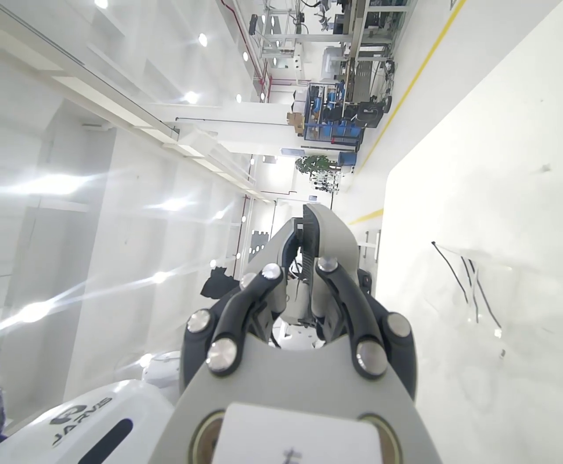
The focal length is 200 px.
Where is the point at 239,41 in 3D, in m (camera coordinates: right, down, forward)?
(-1.560, -4.687, 5.231)

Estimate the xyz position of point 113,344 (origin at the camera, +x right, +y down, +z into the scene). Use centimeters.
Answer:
(-375.7, 259.3, 397.7)

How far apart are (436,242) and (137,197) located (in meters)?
5.333

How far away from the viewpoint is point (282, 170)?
742.6 centimetres

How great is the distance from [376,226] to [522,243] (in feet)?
9.795

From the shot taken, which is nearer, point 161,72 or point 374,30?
point 374,30

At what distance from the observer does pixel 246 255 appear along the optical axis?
770.4 cm

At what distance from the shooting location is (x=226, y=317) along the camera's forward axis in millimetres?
69

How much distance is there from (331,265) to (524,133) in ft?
1.026

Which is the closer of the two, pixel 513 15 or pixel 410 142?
pixel 513 15

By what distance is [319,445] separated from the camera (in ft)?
0.145

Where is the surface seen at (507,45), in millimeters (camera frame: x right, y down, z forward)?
(1153, -943, 1069)

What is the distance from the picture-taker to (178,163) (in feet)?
16.301

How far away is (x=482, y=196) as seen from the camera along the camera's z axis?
10.99 inches

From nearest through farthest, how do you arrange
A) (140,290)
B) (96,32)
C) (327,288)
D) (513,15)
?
(327,288), (513,15), (96,32), (140,290)

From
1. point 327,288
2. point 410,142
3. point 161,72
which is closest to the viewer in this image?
point 327,288

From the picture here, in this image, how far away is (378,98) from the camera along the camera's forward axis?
372.5 centimetres

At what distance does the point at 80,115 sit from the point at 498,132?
5180mm

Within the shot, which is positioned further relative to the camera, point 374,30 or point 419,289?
point 374,30

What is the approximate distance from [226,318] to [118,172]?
5.199 m

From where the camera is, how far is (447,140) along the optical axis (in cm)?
38.6

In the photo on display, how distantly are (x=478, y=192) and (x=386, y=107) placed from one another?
3.682 m

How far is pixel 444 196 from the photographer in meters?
0.370
